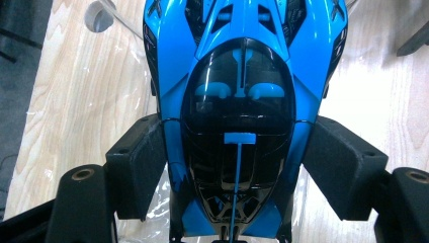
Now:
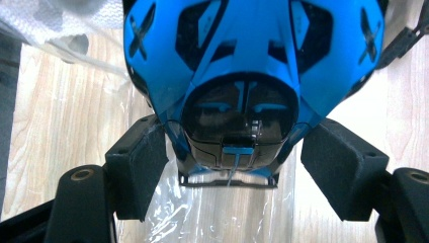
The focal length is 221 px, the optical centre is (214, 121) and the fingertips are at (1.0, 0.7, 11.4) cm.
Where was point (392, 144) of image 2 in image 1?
[411, 131]
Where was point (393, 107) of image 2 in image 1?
[415, 96]
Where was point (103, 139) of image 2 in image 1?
[121, 108]
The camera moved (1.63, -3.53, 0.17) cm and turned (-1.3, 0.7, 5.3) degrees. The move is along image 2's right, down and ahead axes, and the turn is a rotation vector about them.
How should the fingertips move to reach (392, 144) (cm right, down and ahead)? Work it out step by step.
In image 1: (411, 131)
Lens distortion: small
Without the rotation = (411, 131) rotated by (1.3, -0.7, -5.3) degrees = (406, 108)
Parallax in y = 108 - 144 = -36 px
Pixels from centre = 108 - 121 = -13 px
Depth = (focal length * move down - pixels from centre * move ahead) / parallax = (221 * (-3.53) - (-13) * 0.17) / (-36) = (-780.13 - (-2.21)) / (-36) = -777.92 / (-36) = 21.6 cm
Right of the camera: about 17.6 cm
Down from the camera: about 2.2 cm
From the fingertips = (right, down, depth) - fingertips = (17.6, 2.2, 21.6) - (1.0, 0.7, 11.4) = (16.6, 1.5, 10.2) cm
Between the fingers? no
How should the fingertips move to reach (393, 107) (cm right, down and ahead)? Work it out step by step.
In image 1: (415, 96)
Lens distortion: small
Without the rotation = (415, 96) rotated by (1.3, -0.7, -5.3) degrees = (408, 73)
Parallax in y = 73 - 107 = -34 px
Pixels from centre = 73 - 121 = -48 px
Depth = (focal length * move down - pixels from centre * move ahead) / parallax = (221 * (-3.53) - (-48) * 0.17) / (-34) = (-780.13 - (-8.16)) / (-34) = -771.97 / (-34) = 22.7 cm
Right of the camera: about 18.6 cm
Down from the camera: about -1.5 cm
From the fingertips = (right, down, depth) - fingertips = (18.6, -1.5, 22.7) - (1.0, 0.7, 11.4) = (17.6, -2.2, 11.3) cm
Between the fingers? no
